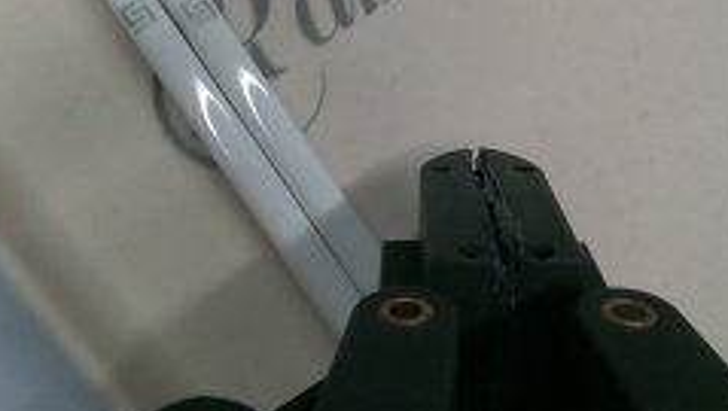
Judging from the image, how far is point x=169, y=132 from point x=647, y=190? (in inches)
3.6 in
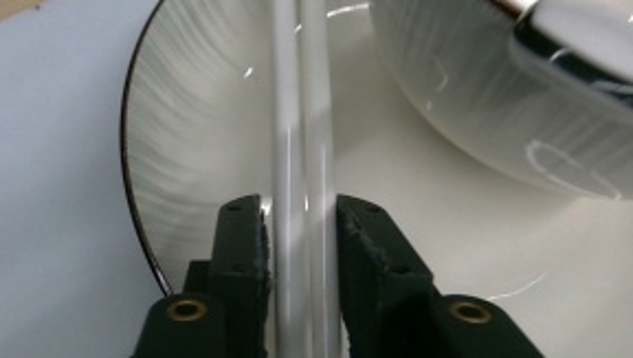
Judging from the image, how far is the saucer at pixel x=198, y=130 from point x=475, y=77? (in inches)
3.0 in
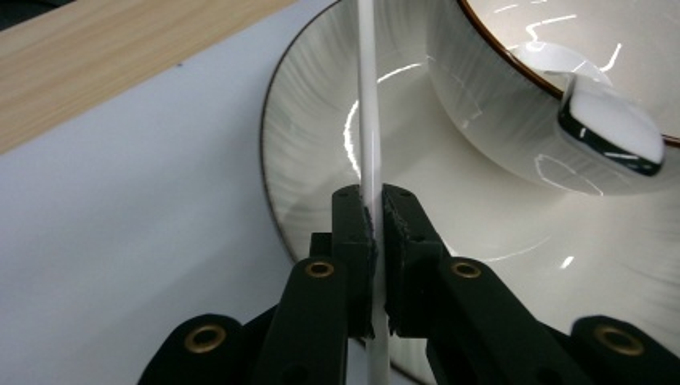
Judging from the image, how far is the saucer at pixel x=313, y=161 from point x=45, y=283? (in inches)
4.3 in
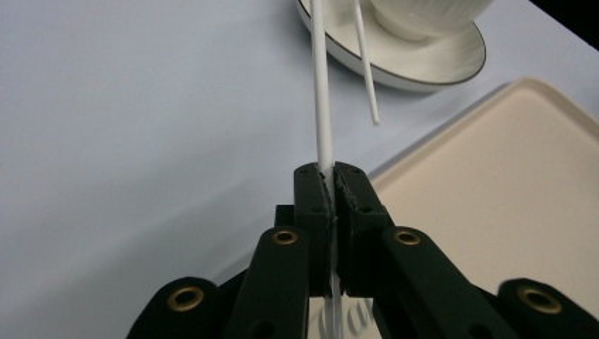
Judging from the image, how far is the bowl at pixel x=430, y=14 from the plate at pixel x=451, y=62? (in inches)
2.4 in
